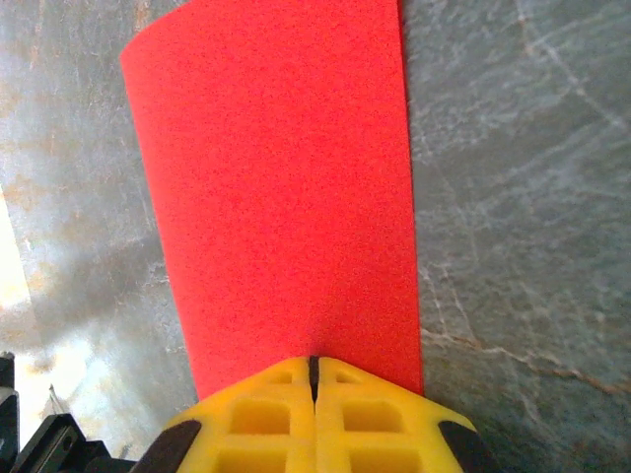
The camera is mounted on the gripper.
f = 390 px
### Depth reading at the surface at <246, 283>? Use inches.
4.1 inches

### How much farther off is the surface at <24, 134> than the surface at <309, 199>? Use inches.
9.3 inches

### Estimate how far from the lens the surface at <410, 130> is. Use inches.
2.5 inches

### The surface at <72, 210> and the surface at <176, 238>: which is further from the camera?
The surface at <72, 210>

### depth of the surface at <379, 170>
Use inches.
2.7 inches

